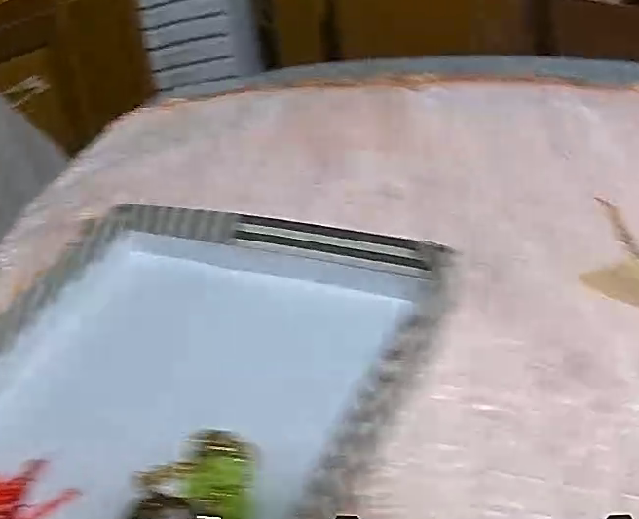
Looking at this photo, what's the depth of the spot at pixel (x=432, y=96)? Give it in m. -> 0.543 m
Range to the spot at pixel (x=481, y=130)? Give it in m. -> 0.467 m
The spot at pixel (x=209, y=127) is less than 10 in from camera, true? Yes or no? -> No
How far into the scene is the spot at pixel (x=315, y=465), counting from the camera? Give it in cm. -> 23.1 cm
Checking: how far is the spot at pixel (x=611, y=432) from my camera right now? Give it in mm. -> 216 mm
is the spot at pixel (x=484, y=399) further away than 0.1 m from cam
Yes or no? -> Yes
